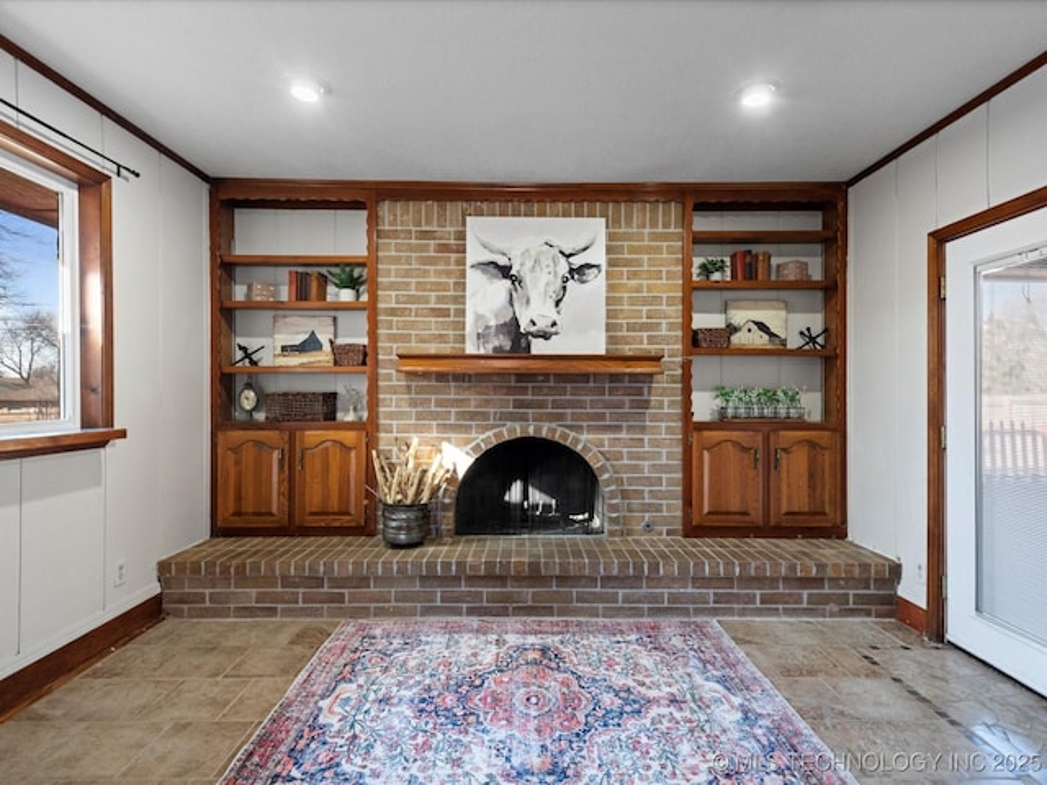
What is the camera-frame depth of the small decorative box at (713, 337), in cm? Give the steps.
Edge pixels: (691, 337), (730, 337)
Actual size across the line of sight: about 24.5 cm
Apparent size = 730 - 691 = 39 px
Focal length: about 570 px
Distance from the camera = focal length * actual size / apparent size = 570 * 24.5 / 39 = 358.1 cm
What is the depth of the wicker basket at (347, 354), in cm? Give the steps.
Edge pixels: (332, 354), (367, 354)
Actual size across the line of sight: about 21.8 cm
Apparent size = 367 - 332 = 35 px
Distance from the camera = focal length * actual size / apparent size = 570 * 21.8 / 35 = 355.0 cm
